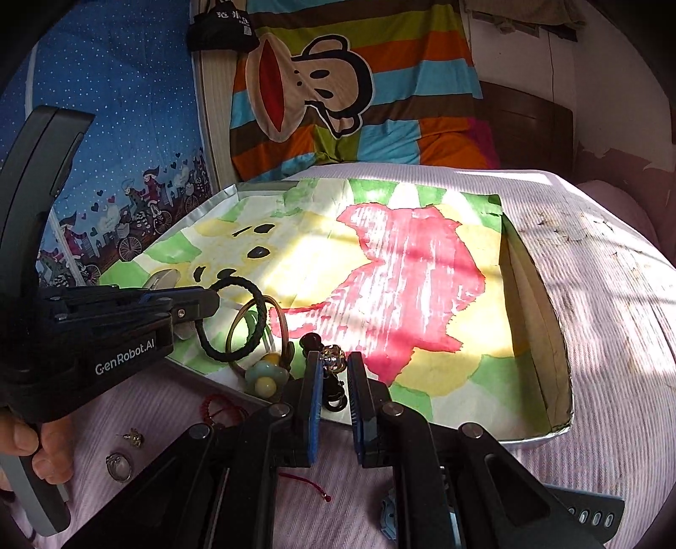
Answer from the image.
- Give me the depth of the spot at (396, 347).
(A) 107 millimetres
(B) 161 millimetres
(C) 241 millimetres
- B
- Give me the depth of the spot at (338, 301).
(A) 192 millimetres
(B) 290 millimetres
- A
- Give me the depth of the spot at (448, 276).
(A) 147 millimetres
(B) 207 millimetres
- B
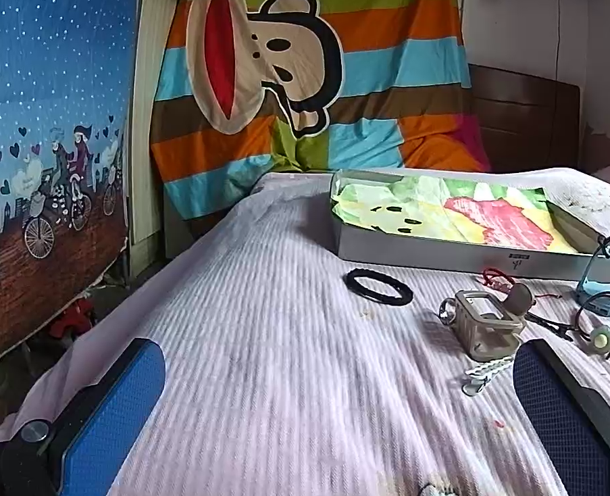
- Give me the depth of the spot at (521, 130).
(A) 3591 millimetres
(B) 1707 millimetres
- B
- Give me the depth of the spot at (407, 463).
(A) 594 millimetres
(B) 171 millimetres
(C) 319 millimetres
- B
- Give me the depth of the spot at (358, 461).
(A) 168 millimetres
(B) 50 millimetres
(C) 92 millimetres
(D) 27 millimetres
- A
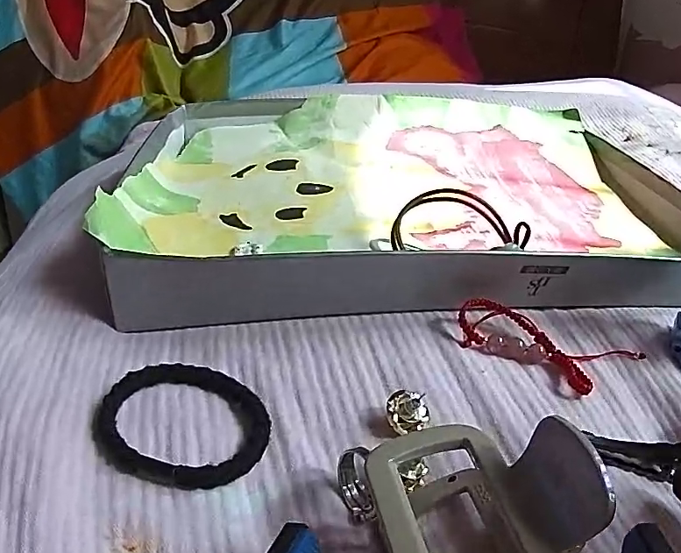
- Give me the depth of the spot at (618, 138).
(A) 469 millimetres
(B) 215 millimetres
(C) 318 millimetres
- A
- Give me the depth of the spot at (378, 15).
(A) 1322 millimetres
(B) 13799 millimetres
(C) 2890 millimetres
(D) 6315 millimetres
- A
- Give me the depth of the spot at (616, 471).
(A) 283 millimetres
(B) 152 millimetres
(C) 527 millimetres
(D) 82 millimetres
- B
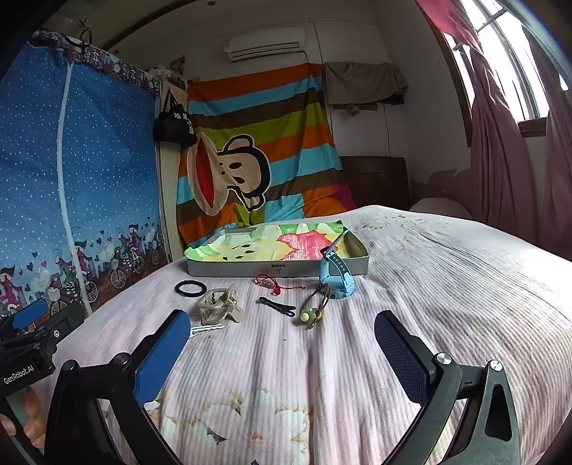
- Give me the depth of the spot at (408, 156).
(A) 1105 millimetres
(B) 744 millimetres
(C) 1642 millimetres
- C
- Give me the depth of the spot at (162, 216).
(A) 926 millimetres
(B) 1327 millimetres
(C) 1904 millimetres
- B
- Give me the depth of the spot at (266, 169).
(A) 1663 millimetres
(B) 929 millimetres
- A
